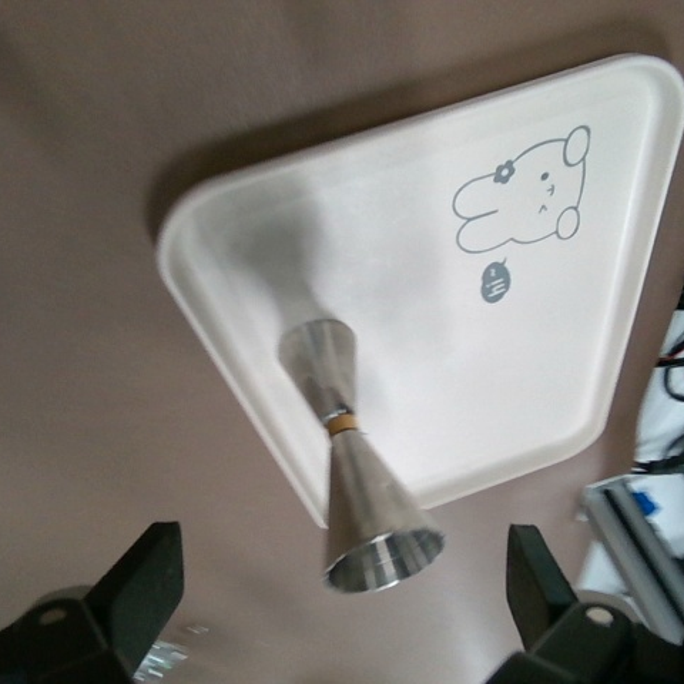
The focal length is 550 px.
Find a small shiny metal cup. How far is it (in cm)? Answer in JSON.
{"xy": [354, 478], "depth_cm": 20.6}
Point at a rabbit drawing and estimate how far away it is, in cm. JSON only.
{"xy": [529, 197], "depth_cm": 24.7}
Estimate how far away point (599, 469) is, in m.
0.499
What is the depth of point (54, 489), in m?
0.310
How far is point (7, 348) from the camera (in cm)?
23.2
